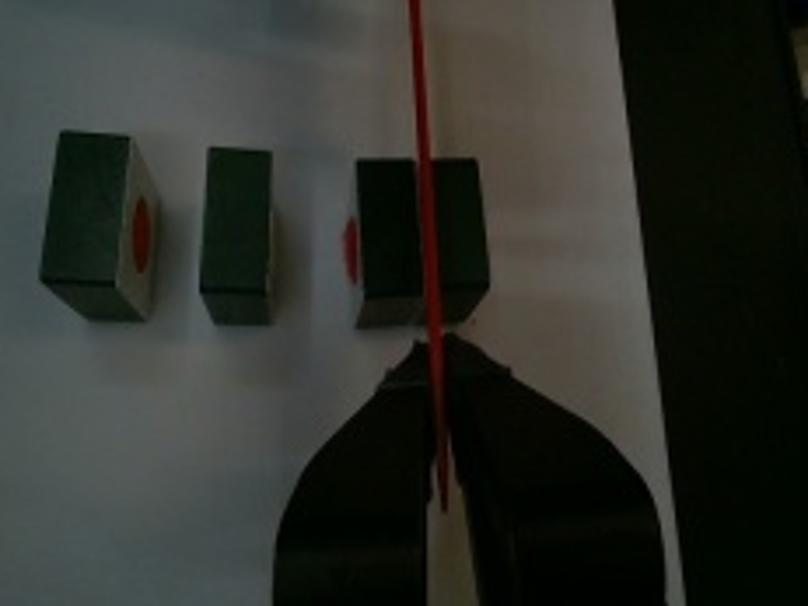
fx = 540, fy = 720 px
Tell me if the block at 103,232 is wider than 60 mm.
no
